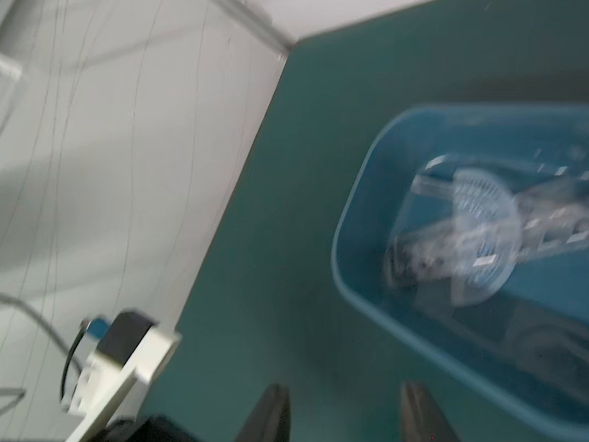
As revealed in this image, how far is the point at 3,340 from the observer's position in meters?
0.584

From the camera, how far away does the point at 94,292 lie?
63.1 centimetres

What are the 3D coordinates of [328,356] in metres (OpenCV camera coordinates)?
(0.037, 0.129, 0.383)

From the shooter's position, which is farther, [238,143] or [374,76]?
[238,143]

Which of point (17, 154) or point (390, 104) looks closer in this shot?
point (390, 104)

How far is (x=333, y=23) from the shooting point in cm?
59.5

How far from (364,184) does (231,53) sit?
0.460 metres

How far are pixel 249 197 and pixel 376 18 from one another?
33.5 centimetres

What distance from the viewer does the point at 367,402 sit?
0.330 metres

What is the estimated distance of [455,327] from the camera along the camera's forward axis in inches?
11.41

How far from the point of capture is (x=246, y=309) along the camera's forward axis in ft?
1.726

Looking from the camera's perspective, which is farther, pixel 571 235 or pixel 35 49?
pixel 35 49

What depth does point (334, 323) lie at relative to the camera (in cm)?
39.2

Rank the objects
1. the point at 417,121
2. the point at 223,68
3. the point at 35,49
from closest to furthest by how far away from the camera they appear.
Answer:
1. the point at 417,121
2. the point at 35,49
3. the point at 223,68

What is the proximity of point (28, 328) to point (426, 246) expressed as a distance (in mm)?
592

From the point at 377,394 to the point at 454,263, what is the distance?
126mm

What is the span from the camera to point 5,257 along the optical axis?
1.866ft

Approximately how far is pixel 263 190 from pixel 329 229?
0.193m

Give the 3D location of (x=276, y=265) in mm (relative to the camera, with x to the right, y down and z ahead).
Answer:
(-21, 55, 508)

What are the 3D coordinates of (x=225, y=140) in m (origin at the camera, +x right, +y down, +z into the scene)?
(-0.123, -0.141, 0.692)

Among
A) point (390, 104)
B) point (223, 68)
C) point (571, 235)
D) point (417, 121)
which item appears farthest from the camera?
point (223, 68)

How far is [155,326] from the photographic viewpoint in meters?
0.285

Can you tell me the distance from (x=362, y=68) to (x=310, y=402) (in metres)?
0.405
